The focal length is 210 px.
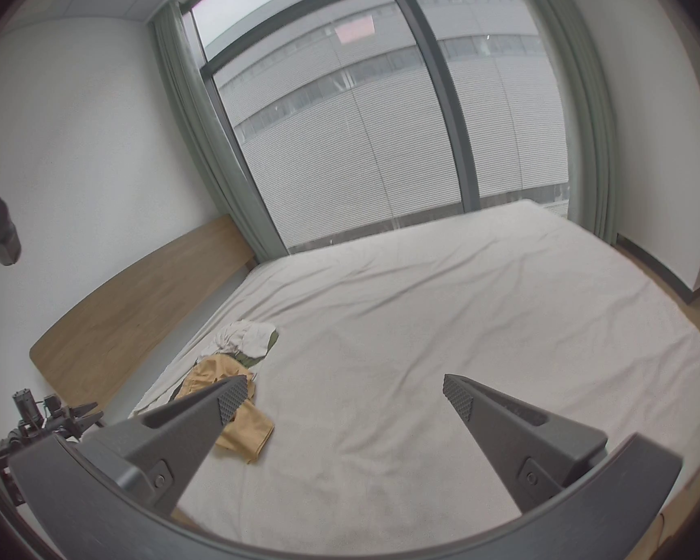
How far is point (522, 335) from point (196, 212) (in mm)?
1786

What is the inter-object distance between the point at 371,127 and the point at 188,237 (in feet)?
4.30

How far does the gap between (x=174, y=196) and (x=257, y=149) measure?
0.66 m

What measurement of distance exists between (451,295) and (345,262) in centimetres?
60.4

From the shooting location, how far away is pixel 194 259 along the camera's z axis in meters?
1.08

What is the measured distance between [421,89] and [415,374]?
4.704 feet

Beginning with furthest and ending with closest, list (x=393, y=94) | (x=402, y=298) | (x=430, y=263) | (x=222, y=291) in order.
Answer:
(x=222, y=291)
(x=393, y=94)
(x=430, y=263)
(x=402, y=298)

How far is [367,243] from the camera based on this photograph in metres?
1.23

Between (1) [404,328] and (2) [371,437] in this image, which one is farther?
(1) [404,328]

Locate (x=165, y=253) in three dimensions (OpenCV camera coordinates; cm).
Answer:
(-102.0, -14.1, 91.7)

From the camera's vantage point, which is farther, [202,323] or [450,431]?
[202,323]

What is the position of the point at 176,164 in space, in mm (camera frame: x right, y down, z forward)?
(-1202, -795, 1055)

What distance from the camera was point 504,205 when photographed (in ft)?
3.42

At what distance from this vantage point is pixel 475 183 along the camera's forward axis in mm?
1065

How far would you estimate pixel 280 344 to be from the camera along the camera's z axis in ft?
2.28

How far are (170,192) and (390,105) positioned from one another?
1.48 metres

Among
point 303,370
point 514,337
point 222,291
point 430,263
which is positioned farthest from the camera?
point 222,291

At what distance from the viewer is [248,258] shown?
150.9 centimetres

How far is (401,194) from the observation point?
1267 millimetres

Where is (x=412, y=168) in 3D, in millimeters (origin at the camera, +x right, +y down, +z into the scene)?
(388, -688, 1173)

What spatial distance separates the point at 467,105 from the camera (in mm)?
850

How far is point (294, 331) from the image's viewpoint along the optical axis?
72.8 cm

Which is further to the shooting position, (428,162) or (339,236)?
(339,236)
